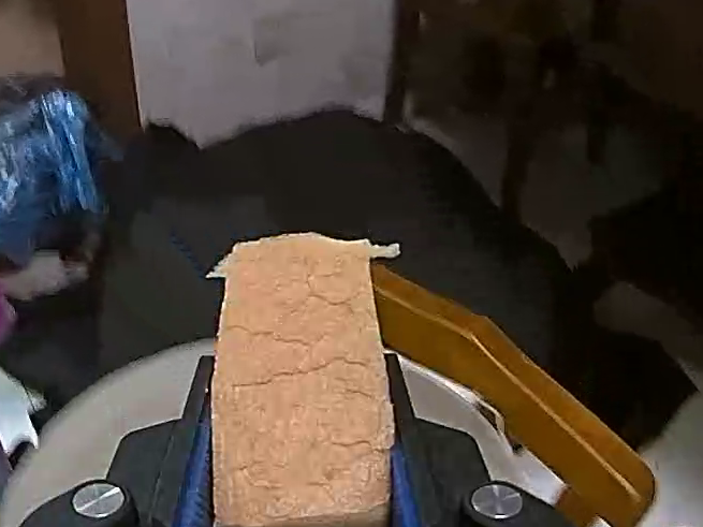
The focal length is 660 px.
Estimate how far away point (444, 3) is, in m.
1.397
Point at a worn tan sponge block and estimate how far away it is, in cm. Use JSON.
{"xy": [302, 421], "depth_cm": 9.8}
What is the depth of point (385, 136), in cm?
135.0
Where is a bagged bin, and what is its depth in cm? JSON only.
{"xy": [10, 149], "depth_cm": 101.1}
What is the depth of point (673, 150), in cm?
97.7
